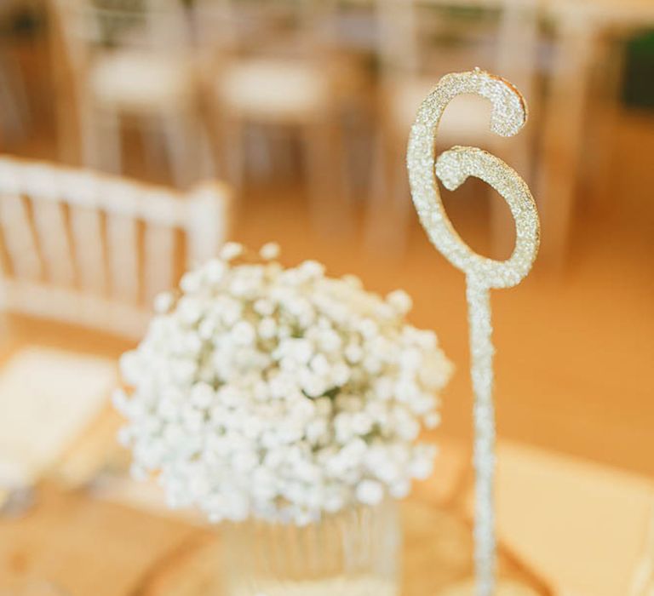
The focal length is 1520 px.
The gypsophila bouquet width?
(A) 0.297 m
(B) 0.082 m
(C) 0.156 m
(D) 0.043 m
C
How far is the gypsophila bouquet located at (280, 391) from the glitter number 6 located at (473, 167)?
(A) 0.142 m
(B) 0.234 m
A
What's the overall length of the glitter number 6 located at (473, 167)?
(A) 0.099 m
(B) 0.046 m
A
